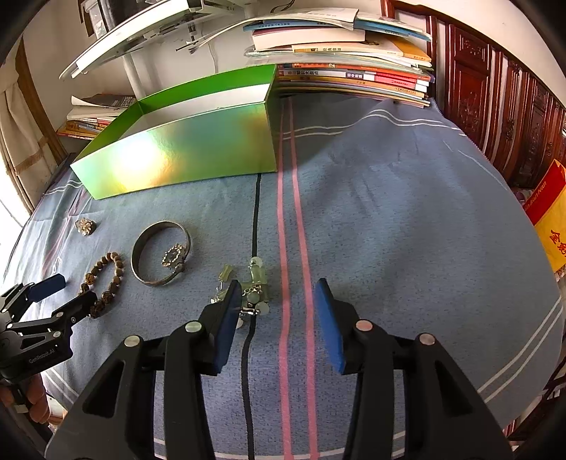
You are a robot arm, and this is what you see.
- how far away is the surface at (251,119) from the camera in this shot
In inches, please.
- 6.3 in.
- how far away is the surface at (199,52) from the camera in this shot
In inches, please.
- 16.1 in.
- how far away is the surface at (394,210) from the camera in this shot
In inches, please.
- 6.3 in.
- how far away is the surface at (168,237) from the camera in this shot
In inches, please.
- 6.9 in.
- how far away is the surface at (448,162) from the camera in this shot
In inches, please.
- 7.5 in.
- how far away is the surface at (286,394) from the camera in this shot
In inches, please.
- 3.7 in.
